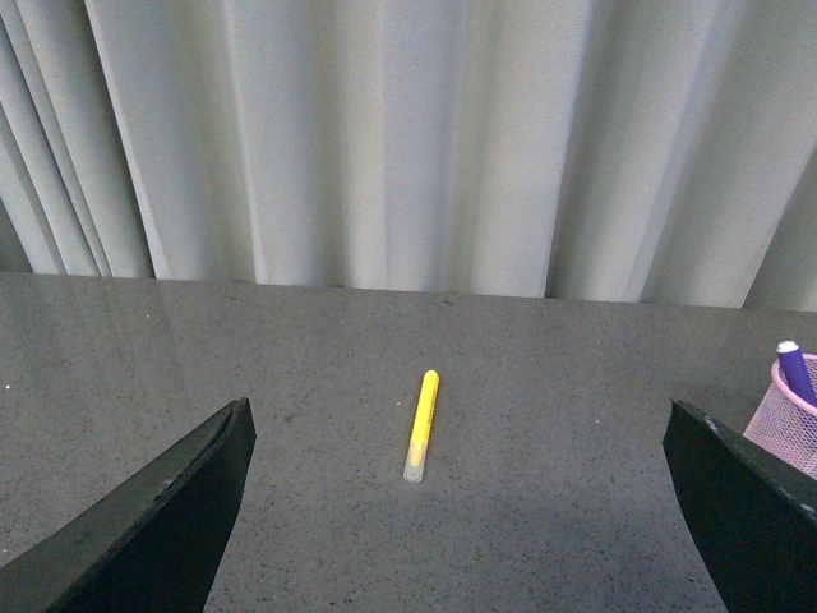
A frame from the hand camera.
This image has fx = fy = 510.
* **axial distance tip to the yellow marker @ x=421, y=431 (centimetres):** 26.1
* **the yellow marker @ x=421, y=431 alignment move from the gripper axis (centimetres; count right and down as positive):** (0.4, 24.5)
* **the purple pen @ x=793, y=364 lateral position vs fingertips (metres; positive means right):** 0.298
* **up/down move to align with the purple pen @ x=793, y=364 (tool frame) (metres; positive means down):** 0.166
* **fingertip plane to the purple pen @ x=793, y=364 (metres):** 0.249
